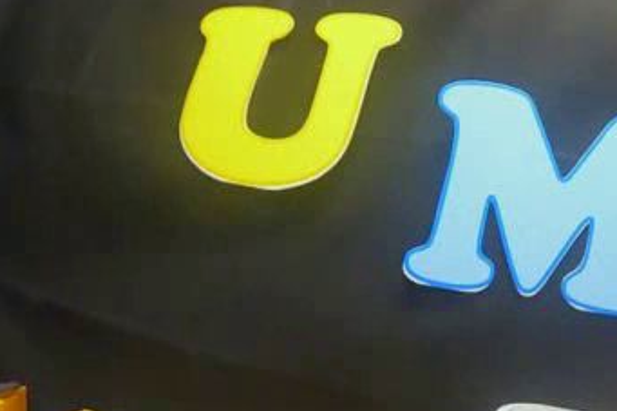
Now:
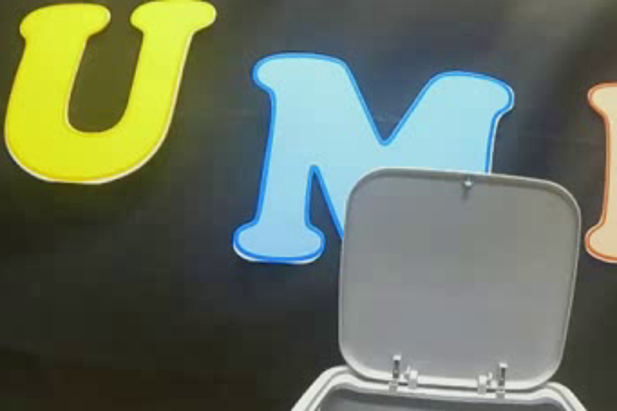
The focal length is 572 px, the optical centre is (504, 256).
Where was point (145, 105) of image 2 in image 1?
[327, 118]
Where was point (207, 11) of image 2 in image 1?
[393, 29]
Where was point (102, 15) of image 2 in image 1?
[285, 22]
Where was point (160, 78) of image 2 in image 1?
[343, 92]
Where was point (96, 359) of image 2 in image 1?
[240, 359]
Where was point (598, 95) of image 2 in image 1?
out of view
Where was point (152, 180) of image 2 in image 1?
[329, 192]
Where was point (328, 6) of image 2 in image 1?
[513, 35]
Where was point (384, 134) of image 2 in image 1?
[563, 172]
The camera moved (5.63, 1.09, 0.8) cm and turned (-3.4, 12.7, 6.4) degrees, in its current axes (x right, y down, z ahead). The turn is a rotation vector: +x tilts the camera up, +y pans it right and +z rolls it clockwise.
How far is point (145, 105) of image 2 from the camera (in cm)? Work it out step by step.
Same point in image 1: (327, 118)
Lens distortion: too large to triangulate
Depth by eye ~ 62.5 cm
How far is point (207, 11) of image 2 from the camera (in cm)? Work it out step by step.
Same point in image 1: (393, 29)
Lens distortion: too large to triangulate
Depth by eye ~ 65.4 cm
